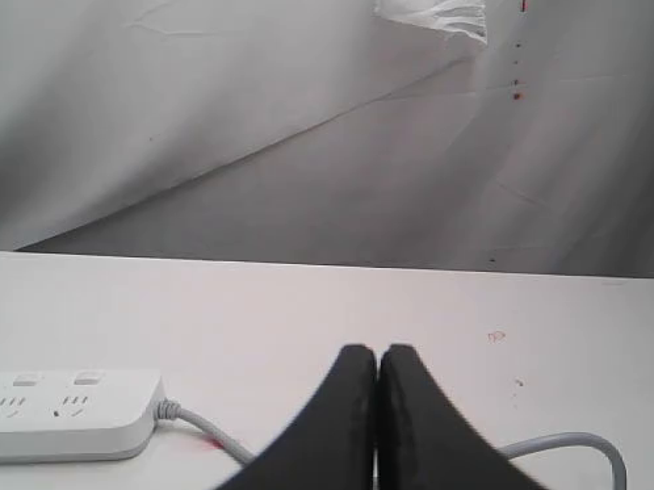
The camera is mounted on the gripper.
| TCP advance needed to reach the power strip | 253mm |
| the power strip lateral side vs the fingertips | left |
